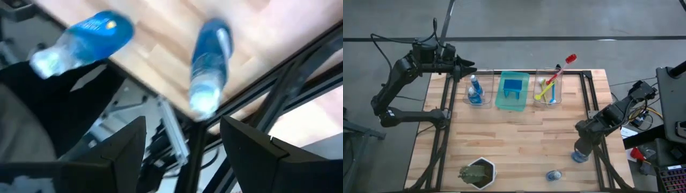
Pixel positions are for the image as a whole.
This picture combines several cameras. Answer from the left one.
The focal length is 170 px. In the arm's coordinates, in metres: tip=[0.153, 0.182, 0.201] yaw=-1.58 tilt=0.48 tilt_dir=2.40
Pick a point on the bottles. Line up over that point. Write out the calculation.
Bottles: at (206, 80)
Where the gripper would land: (209, 61)
Error right in the picture ≈ 0.002 m
Error up in the picture ≈ -0.005 m
Picture right, in the arm's axes = (cos(yaw), sin(yaw)) = (cos(-1.58), sin(-1.58)) = (-0.009, -1.000)
Picture up, in the arm's axes = (-sin(yaw), cos(yaw)) = (1.000, -0.009)
Move = error right × picture right + error up × picture up = 0.002 × (-0.009, -1.000) + (-0.005) × (1.000, -0.009) = (-0.005, -0.002) m
Target = tip + move = (0.153, 0.182) + (-0.005, -0.002) = (0.148, 0.180) m
Length of the move = √((-0.005)² + (-0.002)²) = 0.005 m
Lined up to begin with (within 0.02 m)? 0.005 < 0.02, so yes
